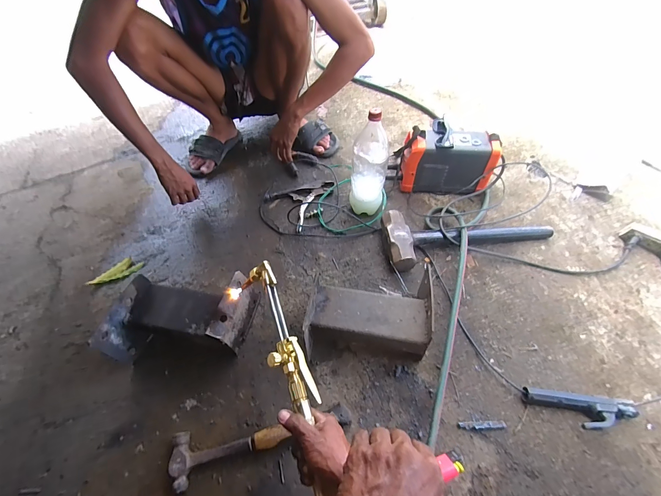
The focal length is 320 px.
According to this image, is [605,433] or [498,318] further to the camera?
[498,318]

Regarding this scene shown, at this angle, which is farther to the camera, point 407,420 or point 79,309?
point 79,309

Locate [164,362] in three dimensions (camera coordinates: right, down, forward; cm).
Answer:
(-36.6, 25.1, 69.8)

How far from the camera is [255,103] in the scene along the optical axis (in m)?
1.020

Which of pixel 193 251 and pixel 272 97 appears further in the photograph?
pixel 272 97

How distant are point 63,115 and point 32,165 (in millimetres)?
358

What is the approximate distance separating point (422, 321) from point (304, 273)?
322 millimetres

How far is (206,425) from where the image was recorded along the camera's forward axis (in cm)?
61.7

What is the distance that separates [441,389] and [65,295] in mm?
921

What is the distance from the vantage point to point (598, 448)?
0.554 metres

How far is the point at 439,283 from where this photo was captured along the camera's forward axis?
0.773m

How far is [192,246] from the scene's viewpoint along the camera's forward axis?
0.888 meters

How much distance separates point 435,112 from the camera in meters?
1.198

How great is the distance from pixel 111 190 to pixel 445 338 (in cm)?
109.7

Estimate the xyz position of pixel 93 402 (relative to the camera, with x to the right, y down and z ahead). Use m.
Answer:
(-0.490, 0.319, 0.656)

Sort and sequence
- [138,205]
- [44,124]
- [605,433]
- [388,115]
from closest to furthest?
[605,433] < [138,205] < [388,115] < [44,124]

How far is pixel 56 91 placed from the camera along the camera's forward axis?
51.04 inches

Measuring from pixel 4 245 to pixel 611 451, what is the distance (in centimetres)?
151.0

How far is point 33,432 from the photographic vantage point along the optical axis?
62.3cm

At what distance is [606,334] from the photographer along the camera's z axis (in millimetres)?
681

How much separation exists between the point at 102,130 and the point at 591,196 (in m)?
1.714

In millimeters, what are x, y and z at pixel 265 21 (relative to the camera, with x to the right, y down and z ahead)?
(-151, -524, 734)

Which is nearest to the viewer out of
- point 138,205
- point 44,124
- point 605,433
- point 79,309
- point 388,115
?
point 605,433
